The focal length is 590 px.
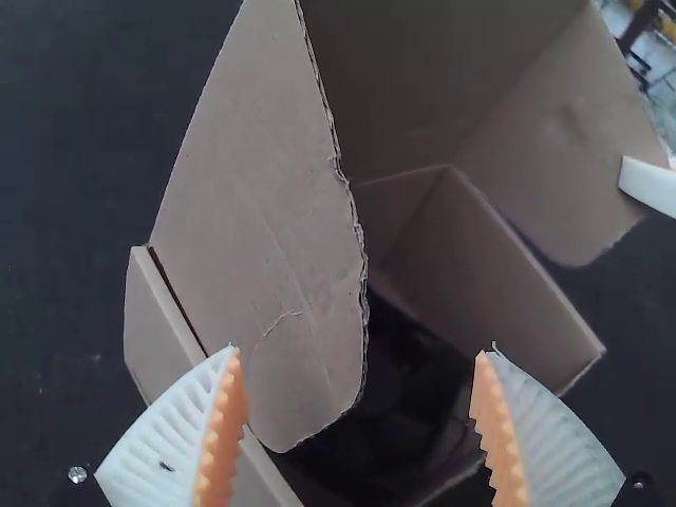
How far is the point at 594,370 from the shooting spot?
1.252ft

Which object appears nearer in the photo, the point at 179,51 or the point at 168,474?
the point at 168,474

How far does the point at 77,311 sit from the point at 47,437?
7.0 cm

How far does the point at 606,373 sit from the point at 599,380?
1.3 cm

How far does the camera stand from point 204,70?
0.412 metres

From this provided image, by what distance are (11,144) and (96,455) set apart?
8.13 inches

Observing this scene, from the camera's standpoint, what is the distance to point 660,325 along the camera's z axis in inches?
17.77

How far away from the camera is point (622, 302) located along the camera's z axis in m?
0.445

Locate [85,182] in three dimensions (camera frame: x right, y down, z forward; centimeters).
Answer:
(-16.4, -4.8, 30.5)

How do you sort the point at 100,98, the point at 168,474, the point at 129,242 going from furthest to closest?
the point at 100,98 > the point at 129,242 > the point at 168,474

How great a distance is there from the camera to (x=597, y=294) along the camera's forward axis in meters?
0.436

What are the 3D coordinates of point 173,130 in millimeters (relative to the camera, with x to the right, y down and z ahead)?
(-126, -88, 359)

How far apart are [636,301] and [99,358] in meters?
0.416

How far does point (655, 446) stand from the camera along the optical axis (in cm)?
36.0

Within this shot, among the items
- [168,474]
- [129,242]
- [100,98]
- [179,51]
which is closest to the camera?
[168,474]

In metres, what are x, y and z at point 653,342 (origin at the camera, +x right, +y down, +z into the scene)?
(0.244, 0.066, 0.433)

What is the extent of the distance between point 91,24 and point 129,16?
0.126 ft

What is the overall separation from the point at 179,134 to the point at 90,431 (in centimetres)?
20.9

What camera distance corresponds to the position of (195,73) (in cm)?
40.5

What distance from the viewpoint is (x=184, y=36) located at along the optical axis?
432mm

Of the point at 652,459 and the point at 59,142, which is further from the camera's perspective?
the point at 652,459

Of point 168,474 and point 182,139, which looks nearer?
point 168,474

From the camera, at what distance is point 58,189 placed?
0.293 meters
